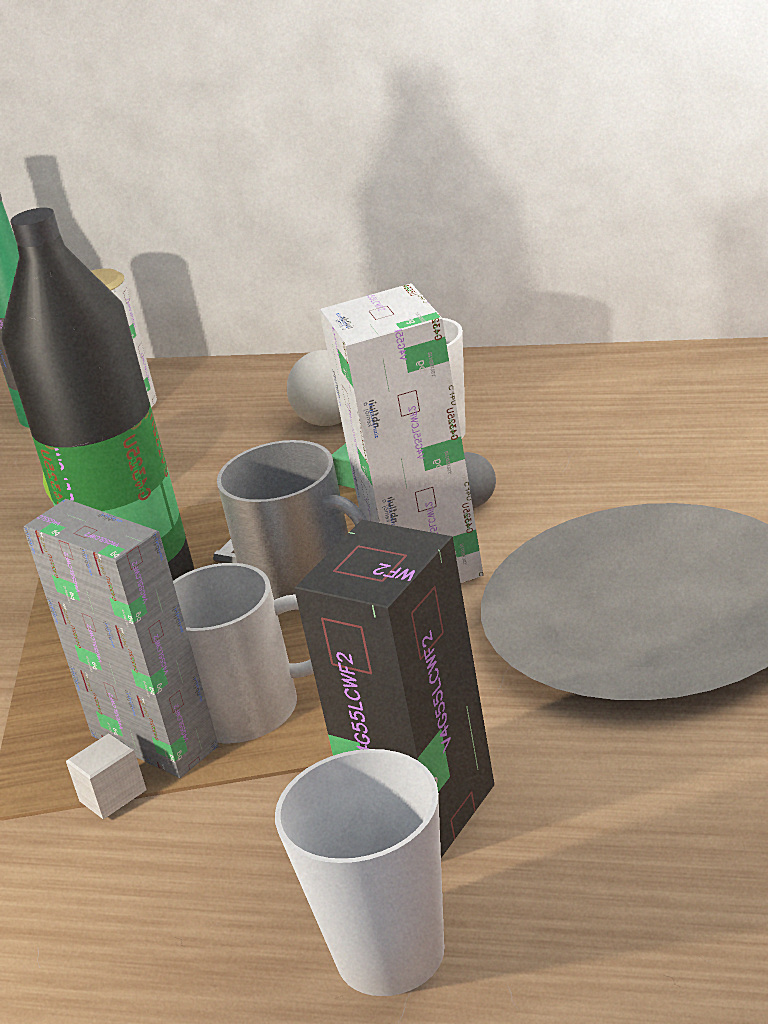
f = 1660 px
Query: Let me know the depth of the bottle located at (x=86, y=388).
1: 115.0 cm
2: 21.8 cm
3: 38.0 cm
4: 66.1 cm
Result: 1
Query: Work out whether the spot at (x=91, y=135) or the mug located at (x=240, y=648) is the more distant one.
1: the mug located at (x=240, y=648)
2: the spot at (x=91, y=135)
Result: 2
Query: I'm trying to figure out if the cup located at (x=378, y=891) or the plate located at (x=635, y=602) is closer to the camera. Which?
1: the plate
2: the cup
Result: 2
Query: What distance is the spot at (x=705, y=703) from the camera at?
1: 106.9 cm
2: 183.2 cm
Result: 1
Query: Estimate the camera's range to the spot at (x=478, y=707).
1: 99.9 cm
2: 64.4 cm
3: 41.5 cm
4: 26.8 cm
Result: 1
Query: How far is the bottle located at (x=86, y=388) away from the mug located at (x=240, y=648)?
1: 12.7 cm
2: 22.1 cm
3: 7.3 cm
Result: 2
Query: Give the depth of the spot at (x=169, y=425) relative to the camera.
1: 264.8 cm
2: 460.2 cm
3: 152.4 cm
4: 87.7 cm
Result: 3
